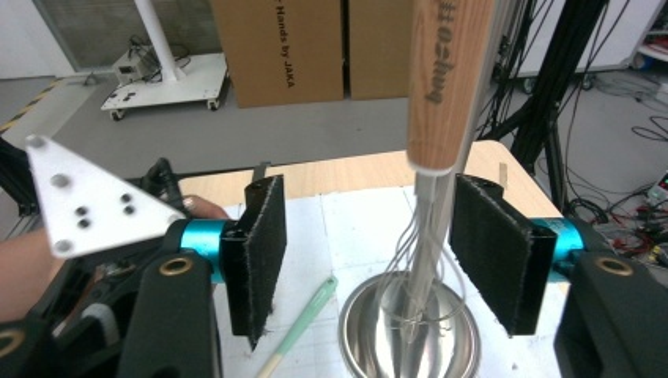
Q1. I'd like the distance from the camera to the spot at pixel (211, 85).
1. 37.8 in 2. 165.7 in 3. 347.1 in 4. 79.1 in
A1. 4

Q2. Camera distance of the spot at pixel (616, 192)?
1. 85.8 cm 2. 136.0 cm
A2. 2

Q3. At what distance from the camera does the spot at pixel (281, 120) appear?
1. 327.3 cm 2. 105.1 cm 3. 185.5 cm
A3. 3

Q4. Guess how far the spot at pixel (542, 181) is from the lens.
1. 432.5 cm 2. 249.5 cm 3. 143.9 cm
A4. 3

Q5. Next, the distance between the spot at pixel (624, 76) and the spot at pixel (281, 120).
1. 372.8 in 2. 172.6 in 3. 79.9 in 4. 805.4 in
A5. 3

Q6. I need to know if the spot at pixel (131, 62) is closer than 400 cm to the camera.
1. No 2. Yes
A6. 2

